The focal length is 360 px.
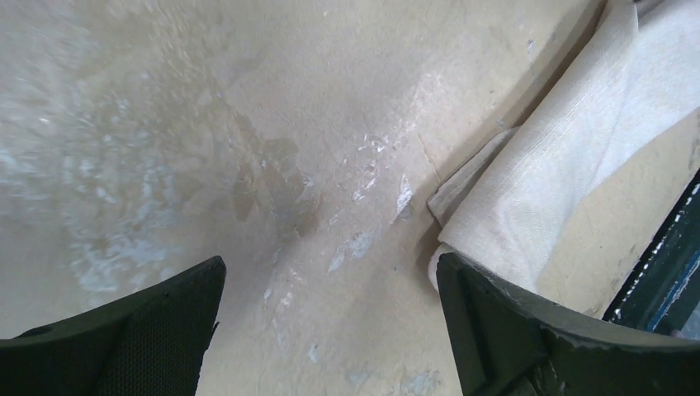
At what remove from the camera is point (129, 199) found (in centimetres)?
16.4

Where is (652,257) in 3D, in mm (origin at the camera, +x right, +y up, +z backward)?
(286, -54, -338)

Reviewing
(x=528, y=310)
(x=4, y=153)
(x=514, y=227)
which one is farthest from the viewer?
(x=514, y=227)

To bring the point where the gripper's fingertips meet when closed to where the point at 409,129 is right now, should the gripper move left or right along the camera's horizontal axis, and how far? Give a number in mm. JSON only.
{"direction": "right", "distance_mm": 40}

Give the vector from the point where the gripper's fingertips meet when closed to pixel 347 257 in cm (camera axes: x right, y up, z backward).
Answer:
(0.3, -0.9, -6.6)

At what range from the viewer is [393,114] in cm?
20.7

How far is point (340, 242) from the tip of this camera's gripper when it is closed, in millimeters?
63

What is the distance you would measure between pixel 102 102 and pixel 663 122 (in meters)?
0.37

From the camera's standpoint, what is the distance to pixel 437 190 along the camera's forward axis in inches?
9.04

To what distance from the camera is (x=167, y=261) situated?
0.577 ft

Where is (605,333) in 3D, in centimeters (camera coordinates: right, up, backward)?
(5.3, -2.8, -7.4)

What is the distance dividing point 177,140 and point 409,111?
12.6 centimetres

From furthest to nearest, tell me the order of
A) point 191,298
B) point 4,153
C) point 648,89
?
point 648,89 > point 4,153 > point 191,298

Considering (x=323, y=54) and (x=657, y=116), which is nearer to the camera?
(x=323, y=54)

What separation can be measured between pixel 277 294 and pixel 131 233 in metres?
0.08

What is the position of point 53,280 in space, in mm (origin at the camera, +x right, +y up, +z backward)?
(-137, -36, -159)

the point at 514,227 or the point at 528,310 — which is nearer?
the point at 528,310

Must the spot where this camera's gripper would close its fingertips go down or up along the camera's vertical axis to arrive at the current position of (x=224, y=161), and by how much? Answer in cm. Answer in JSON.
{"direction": "up", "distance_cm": 4.5}

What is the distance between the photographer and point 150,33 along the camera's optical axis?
0.15 m

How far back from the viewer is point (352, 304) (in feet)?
0.73

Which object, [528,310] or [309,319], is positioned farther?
[309,319]

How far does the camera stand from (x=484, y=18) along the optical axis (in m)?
0.22

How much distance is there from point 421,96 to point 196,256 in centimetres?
15.4

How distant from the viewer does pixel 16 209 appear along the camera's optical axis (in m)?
0.15

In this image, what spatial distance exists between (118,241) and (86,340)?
0.11m

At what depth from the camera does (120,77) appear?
0.15m

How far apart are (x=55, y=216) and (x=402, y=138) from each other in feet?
0.58
